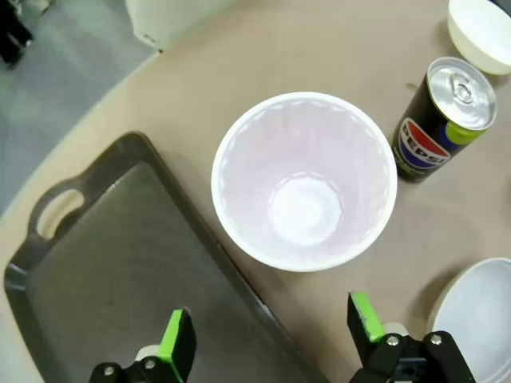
- Hey, which is nearer the camera, the white cup at (x=303, y=179) or the Pepsi can at (x=438, y=120)?
= Pepsi can
- To grasp the white cup at (x=303, y=179), what opening width is needed? Report lengths in inches. Digits only.
= 3.8
- How far is the white cup at (x=303, y=179) located from the Pepsi can at (x=438, y=120)? Report lengths in inches. Digits only.
= 5.2
